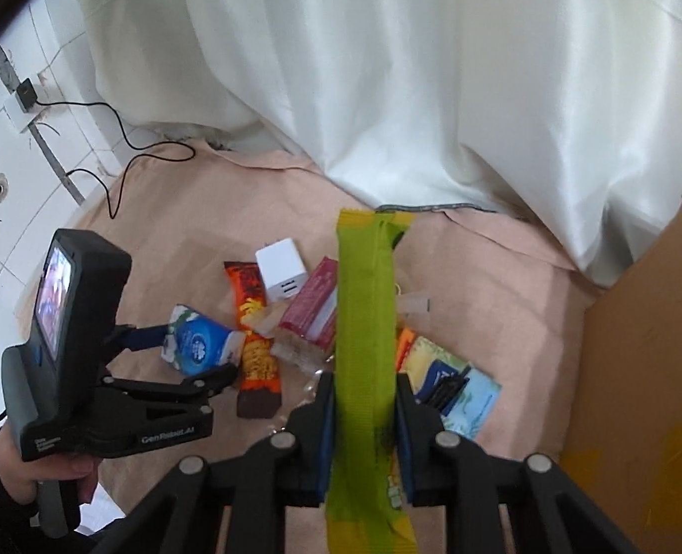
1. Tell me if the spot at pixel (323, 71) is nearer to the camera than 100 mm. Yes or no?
no
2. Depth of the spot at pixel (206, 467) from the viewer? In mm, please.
64 mm
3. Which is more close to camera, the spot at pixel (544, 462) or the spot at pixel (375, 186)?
the spot at pixel (544, 462)
